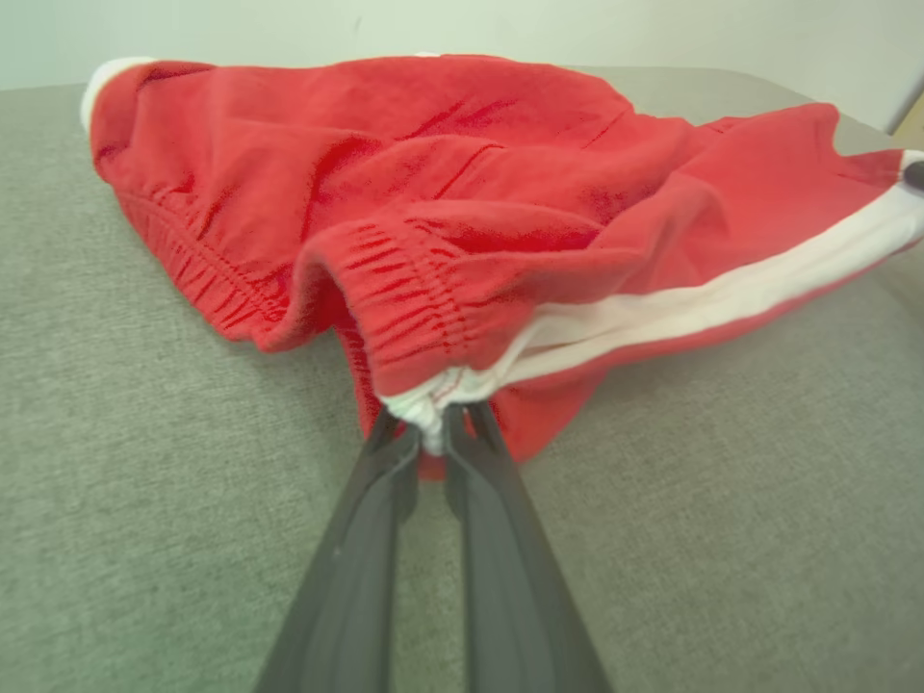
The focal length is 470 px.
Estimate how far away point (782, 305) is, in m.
0.194
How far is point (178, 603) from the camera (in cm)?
11.1
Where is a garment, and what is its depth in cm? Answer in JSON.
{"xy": [363, 176], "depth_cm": 17.3}
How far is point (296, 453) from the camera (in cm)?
13.7
